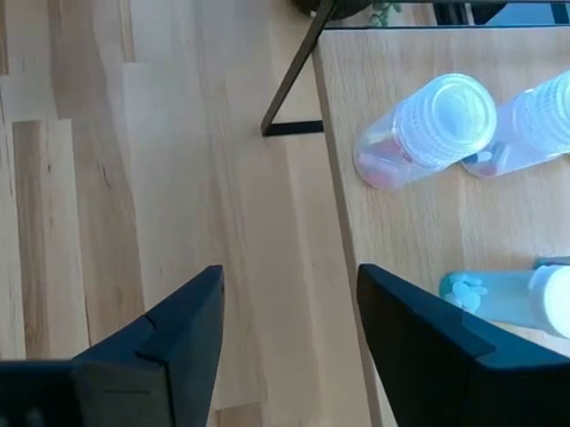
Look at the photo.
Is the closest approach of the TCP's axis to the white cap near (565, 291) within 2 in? no
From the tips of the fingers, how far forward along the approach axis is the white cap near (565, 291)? 2.3 cm
